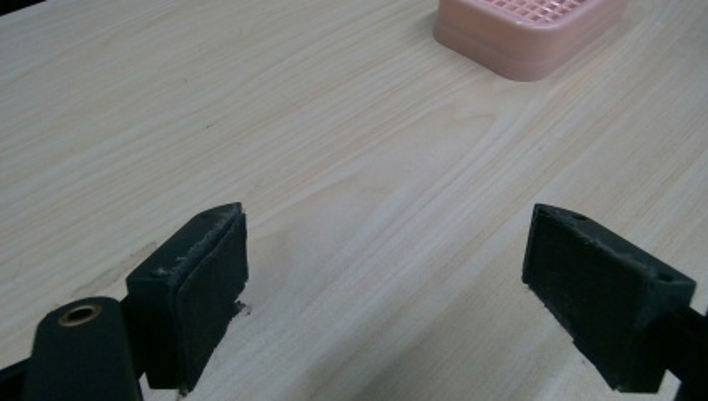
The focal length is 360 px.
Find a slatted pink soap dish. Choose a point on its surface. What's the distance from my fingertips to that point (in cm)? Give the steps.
Where the fingertips would meet: at (385, 224), depth: about 11.4 cm
Slatted pink soap dish: at (520, 35), depth: about 20.7 cm
Forward = object depth - fingertip depth = 20.7 - 11.4 = 9.3 cm
Right of the fingertips: about 8.6 cm
Down from the fingertips: about -10.2 cm
Straight-line distance = sqrt(forward^2 + right^2 + down^2) = sqrt(9.3^2 + 8.6^2 + (-10.2)^2) = 16.3 cm
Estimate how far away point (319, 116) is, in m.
0.216
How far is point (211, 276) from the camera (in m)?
0.074
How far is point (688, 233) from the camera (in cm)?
16.0
